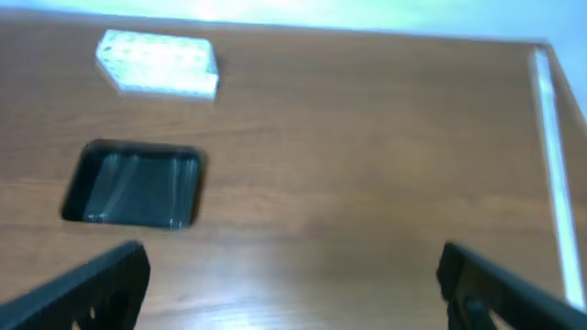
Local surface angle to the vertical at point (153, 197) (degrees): 89
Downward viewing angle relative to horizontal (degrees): 65
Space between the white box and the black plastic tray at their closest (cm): 11.2
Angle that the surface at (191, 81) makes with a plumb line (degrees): 7
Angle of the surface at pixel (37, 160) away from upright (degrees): 90
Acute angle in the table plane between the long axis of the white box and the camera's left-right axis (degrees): 3
